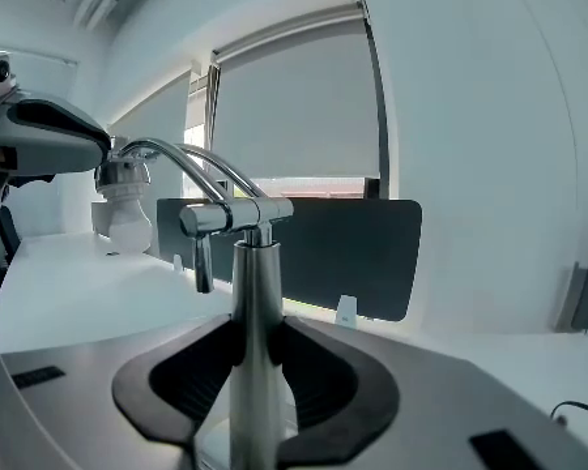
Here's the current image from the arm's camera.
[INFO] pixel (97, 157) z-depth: 0.11 meters
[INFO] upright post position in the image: (258, 273)
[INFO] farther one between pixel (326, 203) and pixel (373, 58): pixel (373, 58)
